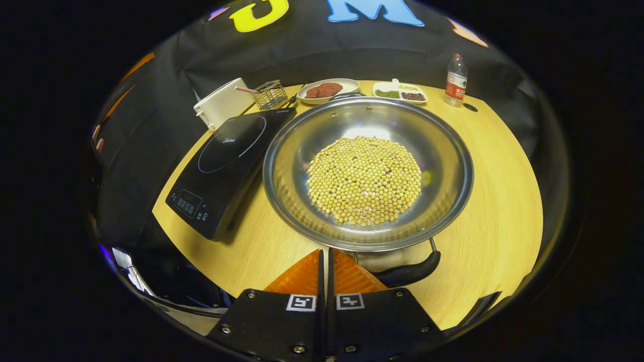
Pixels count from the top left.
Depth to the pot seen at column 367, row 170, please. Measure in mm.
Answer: 235 millimetres
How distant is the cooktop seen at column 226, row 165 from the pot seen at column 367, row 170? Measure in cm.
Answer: 25.6 centimetres
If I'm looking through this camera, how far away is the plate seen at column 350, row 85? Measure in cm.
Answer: 46.0 centimetres
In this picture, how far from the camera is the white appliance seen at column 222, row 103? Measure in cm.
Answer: 41.7 centimetres
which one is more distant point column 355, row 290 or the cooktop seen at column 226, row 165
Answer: the cooktop seen at column 226, row 165
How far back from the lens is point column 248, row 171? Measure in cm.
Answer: 25.0 centimetres
